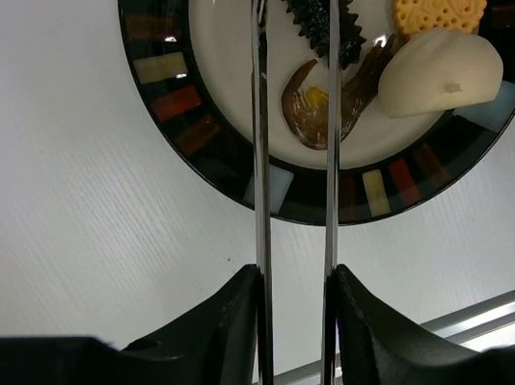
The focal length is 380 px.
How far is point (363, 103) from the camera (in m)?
0.22
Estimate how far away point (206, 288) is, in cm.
26.8
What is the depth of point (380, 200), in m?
0.23
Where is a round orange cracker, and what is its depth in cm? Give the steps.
Position in the image: (419, 12)
Endpoints: (394, 16), (482, 16)
Apparent size = 482 - 394 = 88 px
Actual size ~ 4.6 cm
Depth = focal length * actual size / apparent size = 380 * 4.6 / 88 = 19.9 cm
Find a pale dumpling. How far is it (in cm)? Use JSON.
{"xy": [447, 68], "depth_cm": 16.6}
